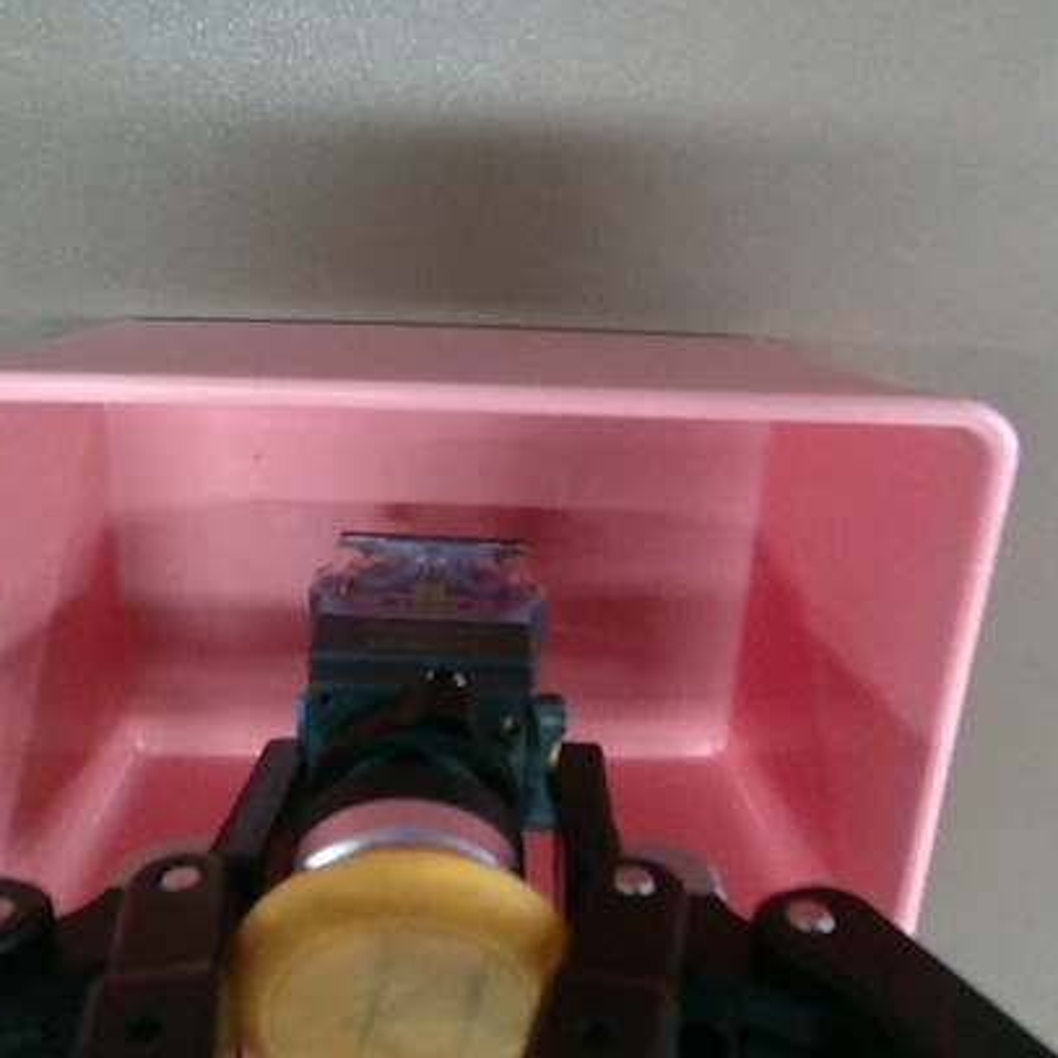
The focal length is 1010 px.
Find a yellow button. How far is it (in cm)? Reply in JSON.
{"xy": [399, 952], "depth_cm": 10.5}
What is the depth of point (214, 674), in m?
0.209
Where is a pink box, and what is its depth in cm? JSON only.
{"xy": [92, 518], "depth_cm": 18.5}
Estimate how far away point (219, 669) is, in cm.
20.9
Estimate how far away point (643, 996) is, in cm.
9.1
